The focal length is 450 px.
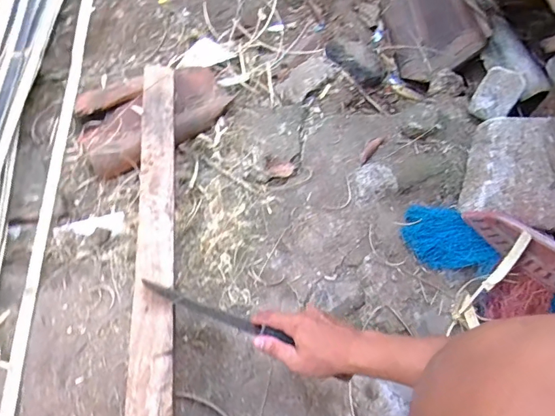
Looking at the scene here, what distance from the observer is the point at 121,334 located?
676 millimetres

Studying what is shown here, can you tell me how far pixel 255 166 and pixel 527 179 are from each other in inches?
18.41

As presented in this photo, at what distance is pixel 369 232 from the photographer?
78.6 cm

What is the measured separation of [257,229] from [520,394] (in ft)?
1.973

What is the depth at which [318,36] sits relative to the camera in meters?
1.045

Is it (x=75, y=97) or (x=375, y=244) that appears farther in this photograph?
(x=75, y=97)

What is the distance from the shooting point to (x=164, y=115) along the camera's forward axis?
2.685ft

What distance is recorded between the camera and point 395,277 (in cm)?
75.1

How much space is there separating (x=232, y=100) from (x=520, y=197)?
1.857ft

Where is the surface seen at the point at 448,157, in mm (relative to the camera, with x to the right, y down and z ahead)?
(331, -97, 863)

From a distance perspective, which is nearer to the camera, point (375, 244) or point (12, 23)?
point (375, 244)

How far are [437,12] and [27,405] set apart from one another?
108.4cm

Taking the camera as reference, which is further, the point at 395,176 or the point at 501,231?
the point at 395,176

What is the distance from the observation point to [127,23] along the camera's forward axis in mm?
1050

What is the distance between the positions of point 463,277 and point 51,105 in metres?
0.867

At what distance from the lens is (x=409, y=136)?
873mm

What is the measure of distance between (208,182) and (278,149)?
5.83 inches

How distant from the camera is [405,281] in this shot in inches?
29.69

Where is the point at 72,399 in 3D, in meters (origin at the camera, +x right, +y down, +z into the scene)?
(-0.277, 0.259, 0.630)

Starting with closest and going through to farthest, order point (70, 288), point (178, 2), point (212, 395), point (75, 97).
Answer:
point (212, 395)
point (70, 288)
point (75, 97)
point (178, 2)

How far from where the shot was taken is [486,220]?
702 mm

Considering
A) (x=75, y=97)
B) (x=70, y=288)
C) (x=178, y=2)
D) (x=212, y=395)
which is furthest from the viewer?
(x=178, y=2)

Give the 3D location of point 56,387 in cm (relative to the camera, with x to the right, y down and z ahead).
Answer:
(-30.2, 24.6, 63.5)
